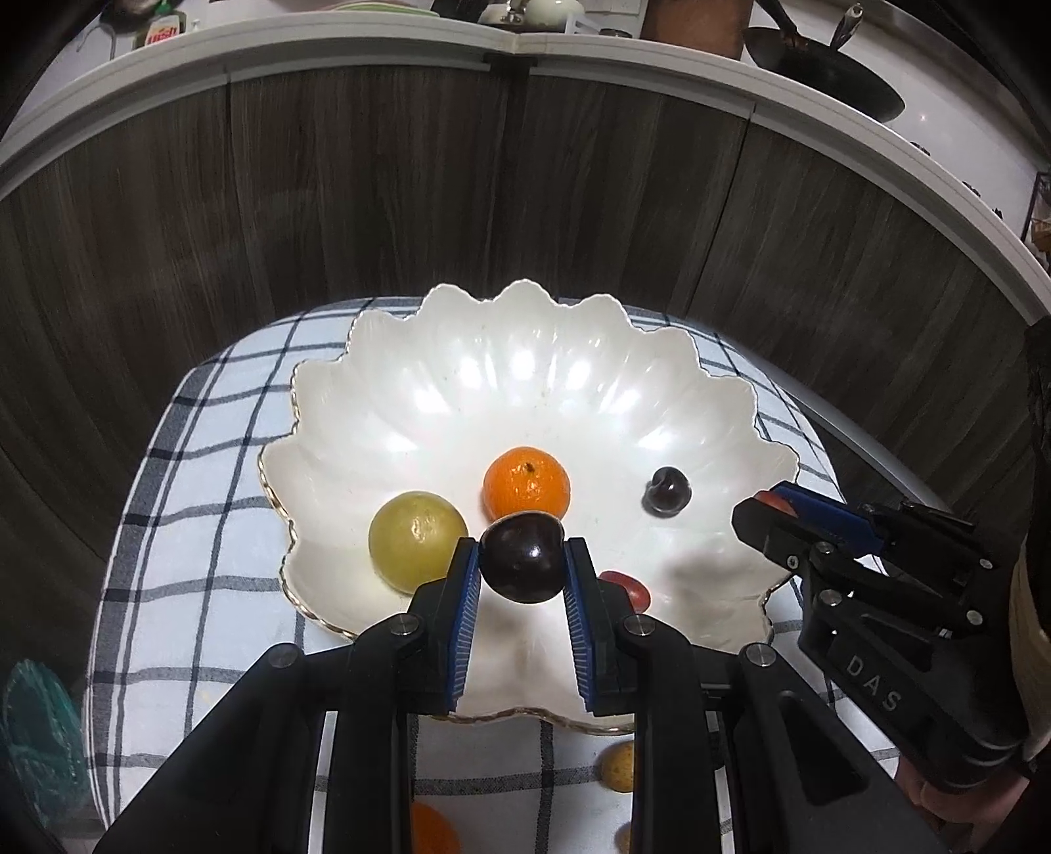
If a robot wrongly reported which side of the round yellow-green fruit at pixel <414, 536> the dark cherry at pixel <667, 490> is on, what did it report, right or left?
Left.
If crop_x is updated from the round yellow-green fruit at pixel <414, 536>'s center x to the dark cherry at pixel <667, 490>'s center x, does the crop move toward the left or right?
Right.
